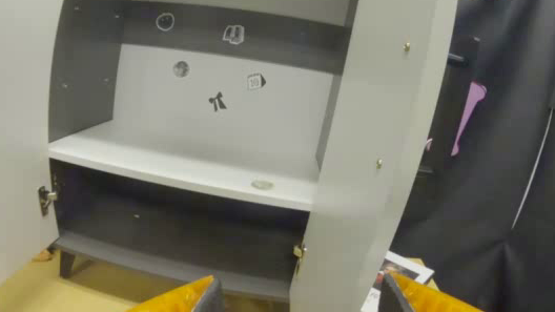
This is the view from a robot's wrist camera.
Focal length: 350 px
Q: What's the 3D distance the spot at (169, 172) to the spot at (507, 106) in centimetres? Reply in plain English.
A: Just about 102 centimetres.
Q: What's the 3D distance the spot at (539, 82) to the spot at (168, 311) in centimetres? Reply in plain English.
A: Just about 122 centimetres.
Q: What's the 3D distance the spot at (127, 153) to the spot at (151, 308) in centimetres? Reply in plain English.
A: Just about 50 centimetres.
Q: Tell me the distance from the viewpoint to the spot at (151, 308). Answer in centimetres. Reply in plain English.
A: That's 11 centimetres.
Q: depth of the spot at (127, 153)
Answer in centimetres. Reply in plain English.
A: Its depth is about 56 centimetres.
